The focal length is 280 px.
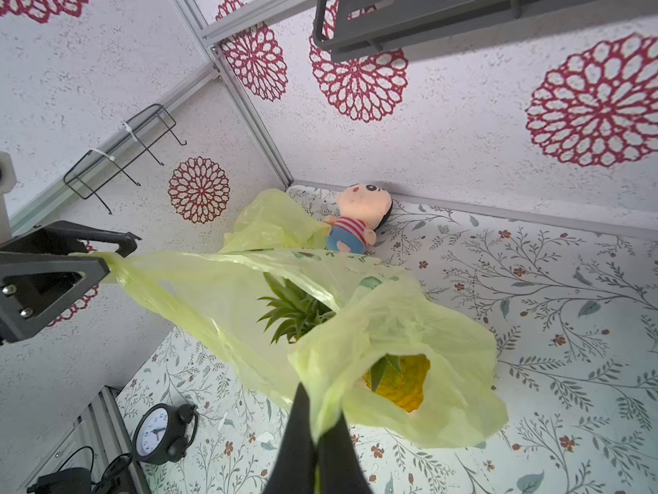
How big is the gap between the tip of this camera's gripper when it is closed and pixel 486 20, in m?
0.375

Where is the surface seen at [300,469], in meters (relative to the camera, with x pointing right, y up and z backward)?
(-0.006, -0.045, -0.061)

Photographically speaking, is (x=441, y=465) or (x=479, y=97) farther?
(x=479, y=97)

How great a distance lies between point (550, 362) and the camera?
0.377 metres

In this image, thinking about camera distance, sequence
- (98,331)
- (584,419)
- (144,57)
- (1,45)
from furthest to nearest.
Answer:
(98,331) > (144,57) > (1,45) > (584,419)

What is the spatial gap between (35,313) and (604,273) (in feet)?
2.155

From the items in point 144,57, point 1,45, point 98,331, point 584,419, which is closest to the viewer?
point 584,419

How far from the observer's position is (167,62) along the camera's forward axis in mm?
621

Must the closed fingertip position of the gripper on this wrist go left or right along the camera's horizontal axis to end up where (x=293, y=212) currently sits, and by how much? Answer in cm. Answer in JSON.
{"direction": "left", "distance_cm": 8.3}

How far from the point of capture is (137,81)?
23.14 inches

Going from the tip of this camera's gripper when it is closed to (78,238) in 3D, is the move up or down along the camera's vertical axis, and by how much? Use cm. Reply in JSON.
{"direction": "up", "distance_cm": 5.6}

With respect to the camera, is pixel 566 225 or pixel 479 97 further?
pixel 566 225

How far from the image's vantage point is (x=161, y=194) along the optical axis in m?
0.679

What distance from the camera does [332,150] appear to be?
72.7 centimetres

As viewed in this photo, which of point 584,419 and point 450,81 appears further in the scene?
point 450,81

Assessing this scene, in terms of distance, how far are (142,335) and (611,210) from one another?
1023 mm

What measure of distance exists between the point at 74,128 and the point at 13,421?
592 mm

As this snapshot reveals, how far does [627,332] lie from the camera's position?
36.7cm

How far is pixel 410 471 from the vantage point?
0.364 metres

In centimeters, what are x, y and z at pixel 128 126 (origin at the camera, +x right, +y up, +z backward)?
(-43.3, 24.2, -57.1)

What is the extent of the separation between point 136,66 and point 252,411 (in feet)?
2.322

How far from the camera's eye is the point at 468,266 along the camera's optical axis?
1.636 feet

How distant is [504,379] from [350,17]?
1.672 feet

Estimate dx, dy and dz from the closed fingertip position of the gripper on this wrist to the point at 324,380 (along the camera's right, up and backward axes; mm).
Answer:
(2, 10, 8)

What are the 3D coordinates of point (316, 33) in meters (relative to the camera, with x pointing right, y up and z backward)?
(-0.018, 0.278, -0.379)

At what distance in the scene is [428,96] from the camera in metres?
0.489

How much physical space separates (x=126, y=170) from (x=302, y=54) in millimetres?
461
